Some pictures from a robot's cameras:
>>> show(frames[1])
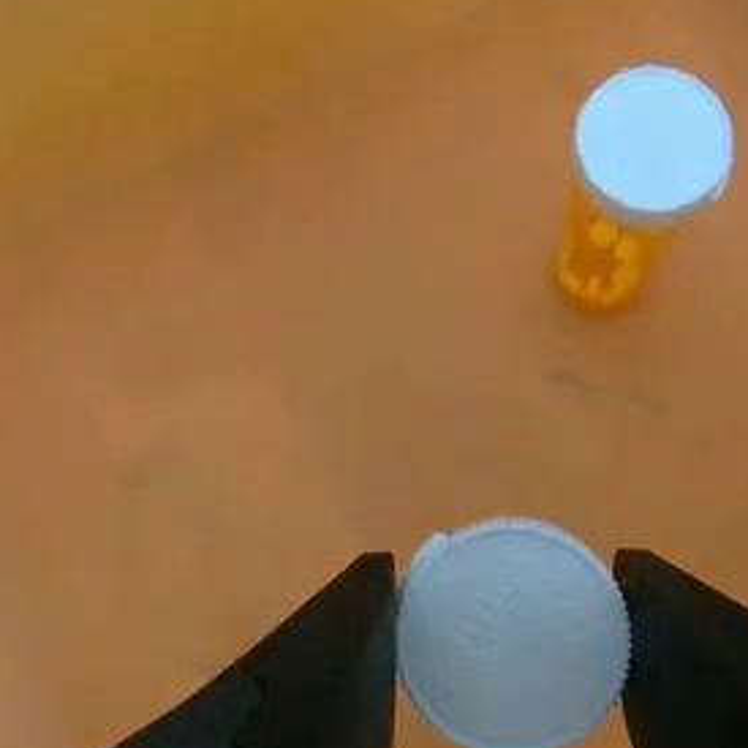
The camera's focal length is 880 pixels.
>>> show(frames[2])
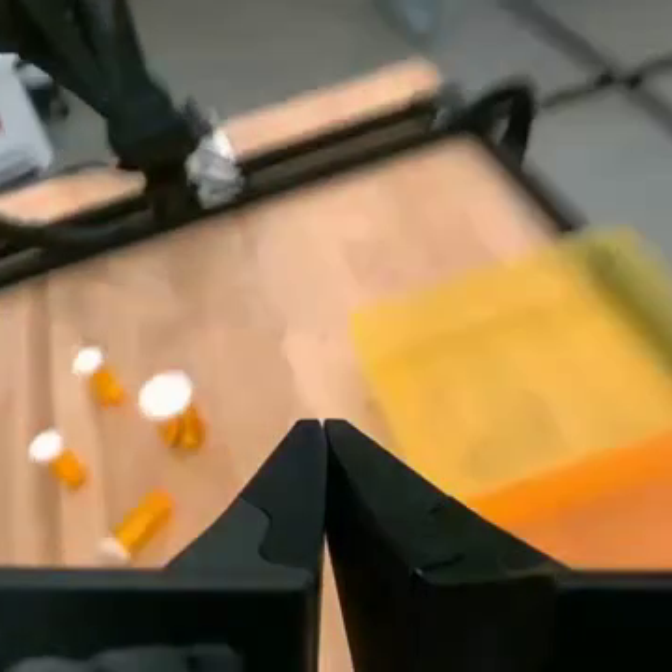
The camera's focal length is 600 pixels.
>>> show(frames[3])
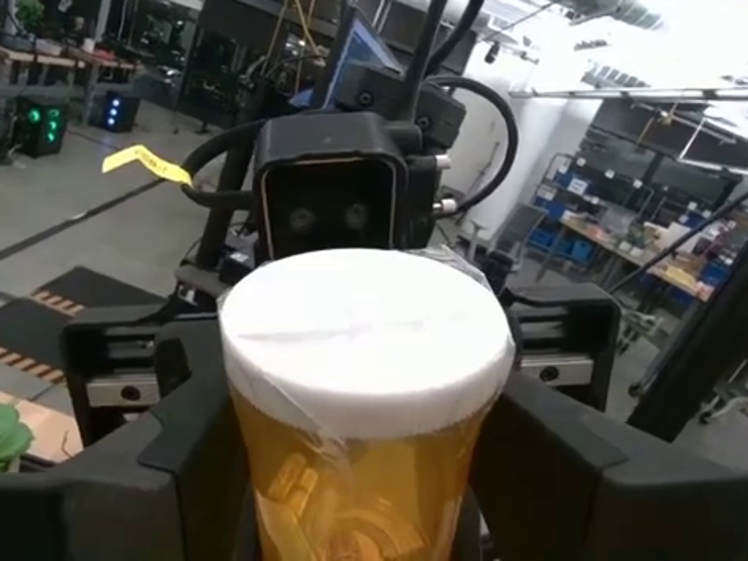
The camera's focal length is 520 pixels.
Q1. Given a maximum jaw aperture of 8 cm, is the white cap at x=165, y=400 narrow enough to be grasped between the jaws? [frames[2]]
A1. Yes.

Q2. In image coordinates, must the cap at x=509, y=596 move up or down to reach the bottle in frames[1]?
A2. up

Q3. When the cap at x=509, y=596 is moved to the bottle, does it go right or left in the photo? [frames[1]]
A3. right

